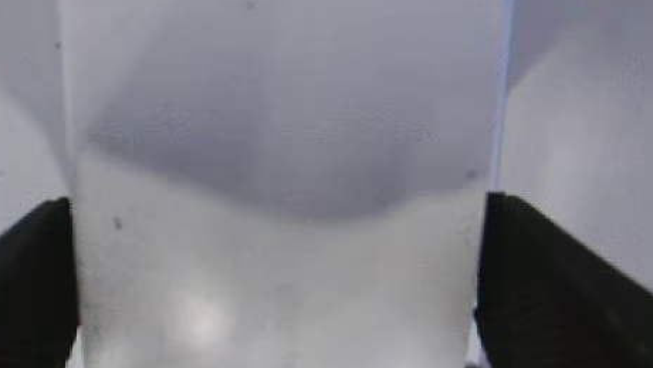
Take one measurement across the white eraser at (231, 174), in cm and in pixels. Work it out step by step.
True span ≈ 6.3 cm
Endpoints: (75, 174), (487, 174)
Span in pixels = 487 - 75 = 412 px
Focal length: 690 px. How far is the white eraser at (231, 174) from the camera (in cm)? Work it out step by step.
Distance = focal length · true span / span in pixels = 690 · 6.3 / 412 = 10.6 cm
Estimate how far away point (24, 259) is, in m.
0.097
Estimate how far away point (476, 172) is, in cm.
10.8
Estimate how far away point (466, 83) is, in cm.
10.6
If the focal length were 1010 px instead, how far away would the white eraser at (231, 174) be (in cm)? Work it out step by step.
Distance = focal length · true span / span in pixels = 1010 · 6.3 / 412 = 15.4 cm
